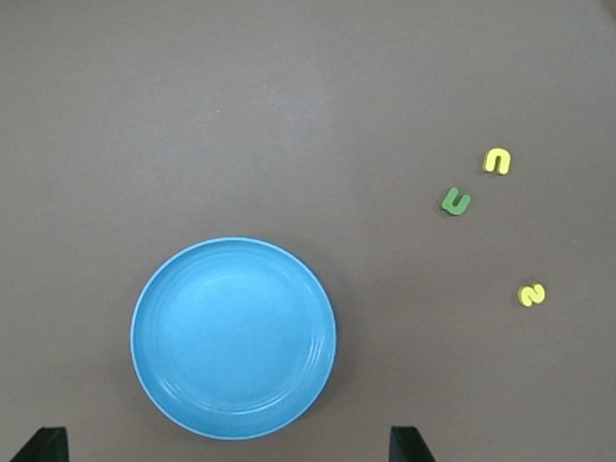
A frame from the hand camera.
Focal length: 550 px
Is my end effector aligned on the blue plate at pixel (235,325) inside 0.05 m? no
find the forward offset of the blue plate from the fingertips along the gripper's axis
Answer in m. No need to be exact. 0.38 m
